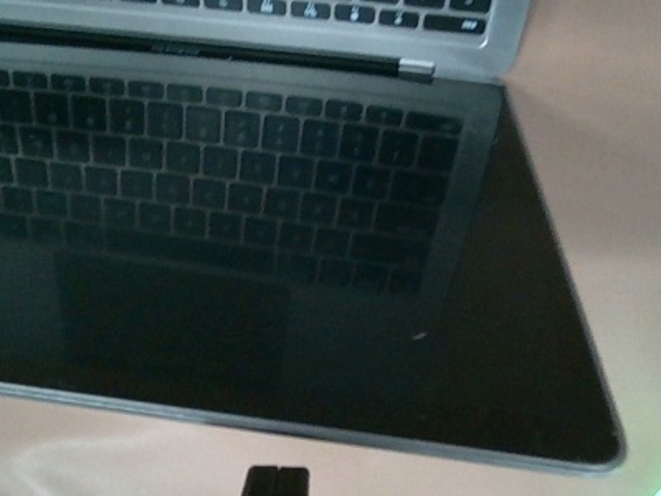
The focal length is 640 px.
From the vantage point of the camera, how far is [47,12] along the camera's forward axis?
0.28 meters

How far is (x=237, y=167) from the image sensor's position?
0.22 meters

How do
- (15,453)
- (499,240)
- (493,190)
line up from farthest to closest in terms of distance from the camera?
(15,453)
(493,190)
(499,240)

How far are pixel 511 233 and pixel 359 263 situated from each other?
5.1 centimetres

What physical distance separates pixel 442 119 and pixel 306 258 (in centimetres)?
10.6

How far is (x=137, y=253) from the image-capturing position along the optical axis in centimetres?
17.9

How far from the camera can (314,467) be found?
1.659 ft

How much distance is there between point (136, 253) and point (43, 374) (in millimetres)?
46

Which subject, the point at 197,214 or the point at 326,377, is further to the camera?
the point at 197,214

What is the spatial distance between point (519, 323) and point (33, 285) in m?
0.13

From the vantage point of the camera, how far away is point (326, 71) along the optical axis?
28.6cm

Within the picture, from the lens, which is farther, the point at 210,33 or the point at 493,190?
the point at 210,33

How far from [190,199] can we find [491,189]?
0.328 feet

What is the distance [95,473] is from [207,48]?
40.5 cm

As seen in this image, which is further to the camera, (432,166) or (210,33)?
(210,33)

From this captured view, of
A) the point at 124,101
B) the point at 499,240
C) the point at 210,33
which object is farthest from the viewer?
the point at 210,33

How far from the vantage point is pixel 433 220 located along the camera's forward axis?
20.1 cm

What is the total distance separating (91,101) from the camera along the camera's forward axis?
0.812ft

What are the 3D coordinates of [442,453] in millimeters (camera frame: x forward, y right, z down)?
(138, 24, 45)

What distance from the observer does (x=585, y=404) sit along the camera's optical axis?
14.6 centimetres

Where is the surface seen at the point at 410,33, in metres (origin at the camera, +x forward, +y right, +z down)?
(0.280, 0.035, -0.092)

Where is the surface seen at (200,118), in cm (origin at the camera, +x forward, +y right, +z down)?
(24.4, -4.9, -4.9)

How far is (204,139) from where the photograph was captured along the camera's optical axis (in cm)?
23.1
